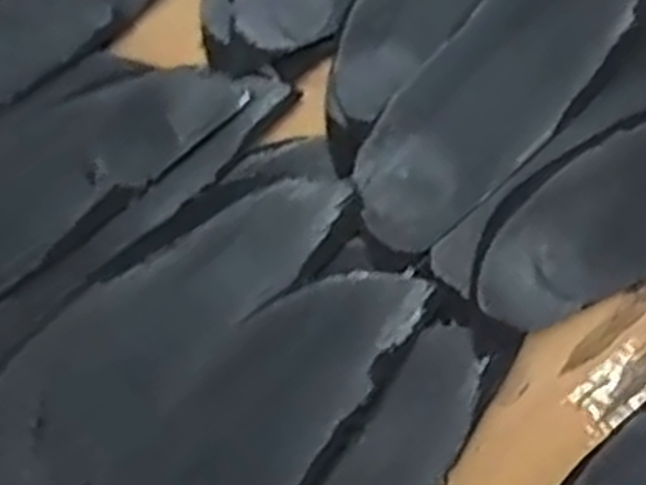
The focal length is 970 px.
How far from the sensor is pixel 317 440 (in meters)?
0.274

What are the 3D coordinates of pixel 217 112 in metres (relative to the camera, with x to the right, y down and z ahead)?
(-0.032, -0.042, 0.323)

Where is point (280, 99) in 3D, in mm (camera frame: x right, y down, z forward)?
(-12, -46, 322)

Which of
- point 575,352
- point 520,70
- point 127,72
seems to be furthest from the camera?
point 127,72

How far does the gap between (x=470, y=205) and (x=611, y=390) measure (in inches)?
2.78

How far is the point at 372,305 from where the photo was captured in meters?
0.285

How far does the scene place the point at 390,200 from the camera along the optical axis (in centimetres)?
29.8

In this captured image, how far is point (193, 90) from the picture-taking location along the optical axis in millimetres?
328

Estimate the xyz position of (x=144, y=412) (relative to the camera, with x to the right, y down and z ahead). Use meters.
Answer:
(-0.048, 0.047, 0.285)

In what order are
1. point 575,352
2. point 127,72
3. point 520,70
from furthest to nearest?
point 127,72 > point 520,70 > point 575,352

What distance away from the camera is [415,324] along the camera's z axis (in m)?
0.280

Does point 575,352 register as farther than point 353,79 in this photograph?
No

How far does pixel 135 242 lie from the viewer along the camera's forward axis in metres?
0.309

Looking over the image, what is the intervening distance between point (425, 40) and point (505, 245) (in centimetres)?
7.7

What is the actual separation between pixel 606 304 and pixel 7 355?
173 millimetres

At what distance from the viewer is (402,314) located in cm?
28.2

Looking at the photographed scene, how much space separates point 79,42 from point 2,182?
2.16 inches

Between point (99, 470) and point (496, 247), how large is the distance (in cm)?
12.6

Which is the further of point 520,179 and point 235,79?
point 235,79

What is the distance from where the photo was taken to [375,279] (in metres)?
0.288

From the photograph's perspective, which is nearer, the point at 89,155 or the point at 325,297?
the point at 325,297

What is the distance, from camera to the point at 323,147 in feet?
1.018
